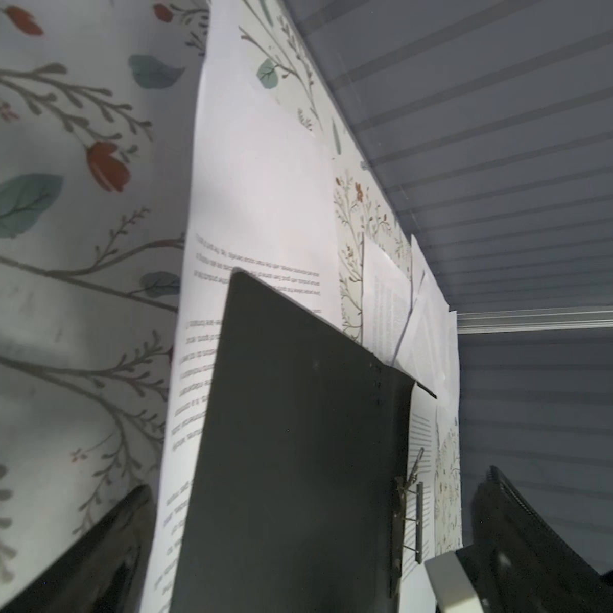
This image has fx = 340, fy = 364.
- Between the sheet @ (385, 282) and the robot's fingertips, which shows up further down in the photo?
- The robot's fingertips.
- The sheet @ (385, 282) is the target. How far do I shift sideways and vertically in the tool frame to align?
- 87 millimeters right, 64 millimeters down.
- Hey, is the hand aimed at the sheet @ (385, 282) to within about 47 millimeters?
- Nope.
